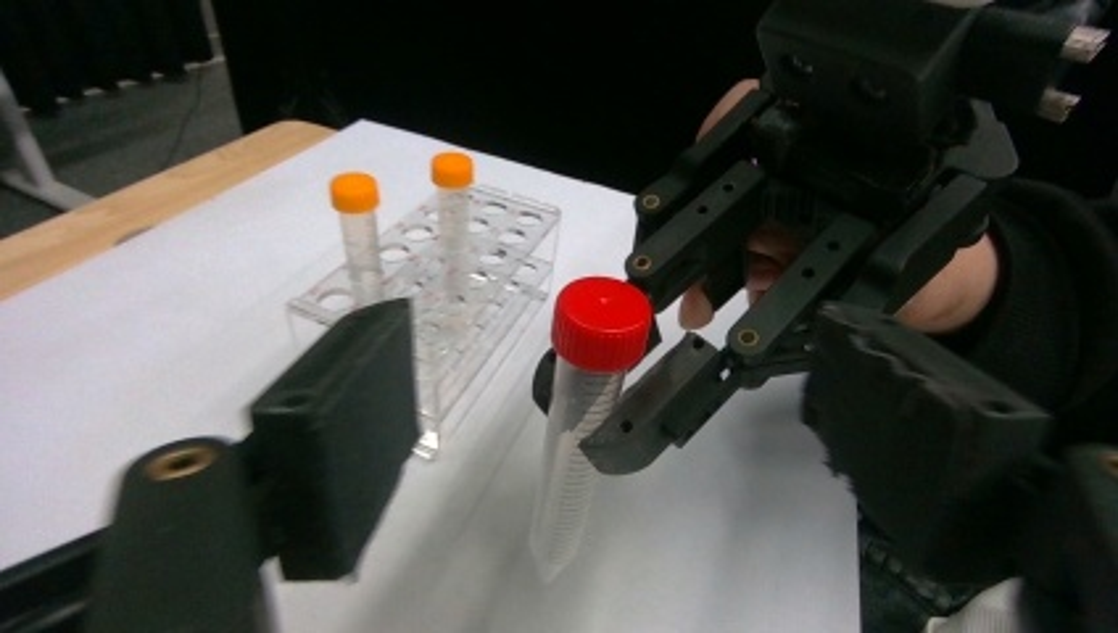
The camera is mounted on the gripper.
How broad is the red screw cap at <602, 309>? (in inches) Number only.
0.8
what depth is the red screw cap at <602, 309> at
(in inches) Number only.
4.8
